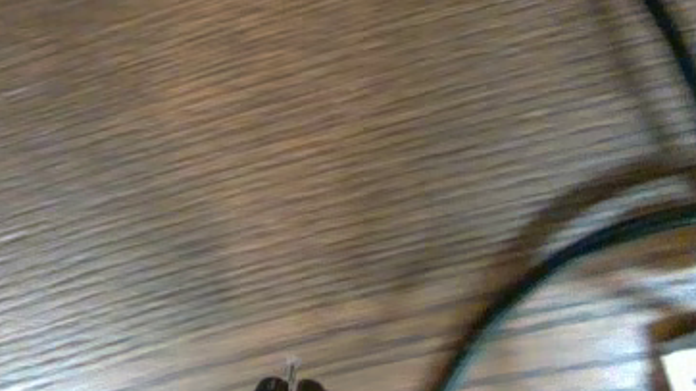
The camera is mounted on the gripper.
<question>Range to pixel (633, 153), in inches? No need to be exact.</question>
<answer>4 in</answer>
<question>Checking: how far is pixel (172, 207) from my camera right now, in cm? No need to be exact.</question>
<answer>11 cm</answer>
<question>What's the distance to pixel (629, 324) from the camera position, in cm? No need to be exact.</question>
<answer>12 cm</answer>
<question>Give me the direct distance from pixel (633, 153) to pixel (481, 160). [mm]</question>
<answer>25 mm</answer>
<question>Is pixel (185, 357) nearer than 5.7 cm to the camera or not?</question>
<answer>no</answer>
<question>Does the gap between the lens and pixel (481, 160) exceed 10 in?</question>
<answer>no</answer>
